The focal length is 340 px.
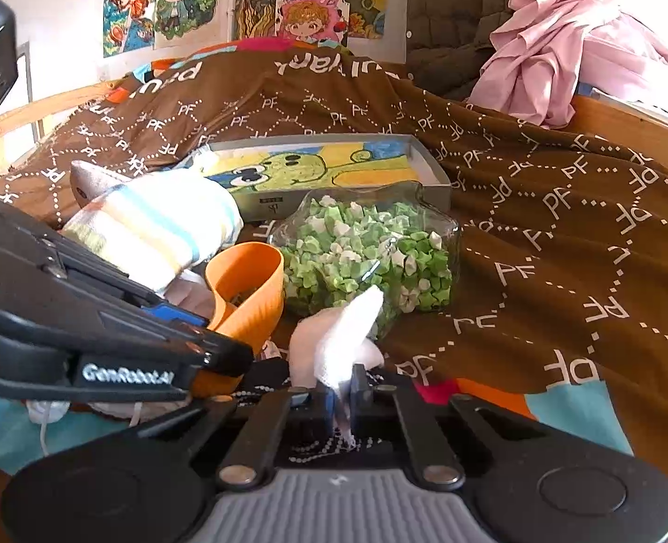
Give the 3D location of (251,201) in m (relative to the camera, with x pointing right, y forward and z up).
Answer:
(-0.085, 0.346, 0.072)

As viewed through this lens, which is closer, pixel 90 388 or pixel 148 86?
pixel 90 388

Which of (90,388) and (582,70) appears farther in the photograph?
(582,70)

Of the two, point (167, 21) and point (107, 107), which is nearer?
point (107, 107)

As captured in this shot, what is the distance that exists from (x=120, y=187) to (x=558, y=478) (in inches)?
11.43

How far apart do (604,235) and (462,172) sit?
21.6 cm

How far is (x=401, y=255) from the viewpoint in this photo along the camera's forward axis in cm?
24.1

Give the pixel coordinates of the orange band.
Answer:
(246, 288)

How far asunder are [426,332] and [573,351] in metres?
0.10

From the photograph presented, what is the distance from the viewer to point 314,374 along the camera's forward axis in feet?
0.41

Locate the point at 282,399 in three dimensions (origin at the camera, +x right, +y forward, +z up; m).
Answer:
(-0.014, 0.088, -0.034)

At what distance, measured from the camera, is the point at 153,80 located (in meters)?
0.70

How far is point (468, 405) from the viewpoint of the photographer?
3.19 inches

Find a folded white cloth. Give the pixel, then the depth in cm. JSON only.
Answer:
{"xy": [330, 338], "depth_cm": 13.8}

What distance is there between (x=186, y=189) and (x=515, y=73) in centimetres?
51.6

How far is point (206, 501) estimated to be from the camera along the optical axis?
4.6 centimetres

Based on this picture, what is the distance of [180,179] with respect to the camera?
27.6 cm

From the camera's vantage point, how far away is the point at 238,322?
6.45 inches

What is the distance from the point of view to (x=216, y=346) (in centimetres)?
13.3
